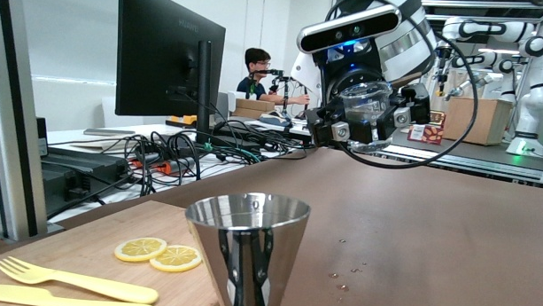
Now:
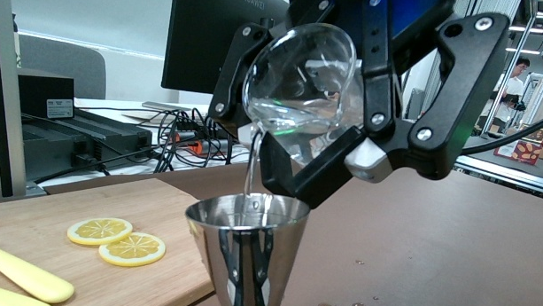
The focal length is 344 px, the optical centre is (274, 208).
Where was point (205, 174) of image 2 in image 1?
[185, 191]
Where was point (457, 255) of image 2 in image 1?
[408, 223]
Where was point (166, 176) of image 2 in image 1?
[155, 197]
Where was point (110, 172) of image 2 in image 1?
[105, 201]
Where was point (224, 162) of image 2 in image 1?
[195, 178]
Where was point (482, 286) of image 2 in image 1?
[432, 242]
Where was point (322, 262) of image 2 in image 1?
[316, 245]
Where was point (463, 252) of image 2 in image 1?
[411, 221]
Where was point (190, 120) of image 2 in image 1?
[150, 142]
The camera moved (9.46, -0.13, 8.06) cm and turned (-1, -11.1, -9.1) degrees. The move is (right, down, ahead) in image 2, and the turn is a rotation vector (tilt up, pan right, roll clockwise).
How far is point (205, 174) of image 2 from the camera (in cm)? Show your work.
Same point in image 1: (185, 191)
Lens distortion: small
Without the rotation = (185, 191) rotated by (1, 11.1, 9.1) degrees = (257, 177)
Shift in x = 257 - 205 = 52 px
Pixels from centre = 257 - 274 = -17 px
Depth = (focal length · move right - pixels from centre · move ahead) / shift = (344 · 9.46 - (-17) · 8.06) / 52 = (3254.24 - (-137.02)) / 52 = 3391.26 / 52 = 65.2 cm
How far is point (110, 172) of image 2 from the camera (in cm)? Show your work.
Same point in image 1: (105, 201)
Lens distortion: small
Without the rotation = (105, 201) rotated by (1, 11.1, 9.1) degrees = (184, 176)
Shift in x = 184 - 110 = 74 px
Pixels from centre = 184 - 274 = -90 px
Depth = (focal length · move right - pixels from centre · move ahead) / shift = (344 · 9.46 - (-90) · 8.06) / 74 = (3254.24 - (-725.4)) / 74 = 3979.64 / 74 = 53.8 cm
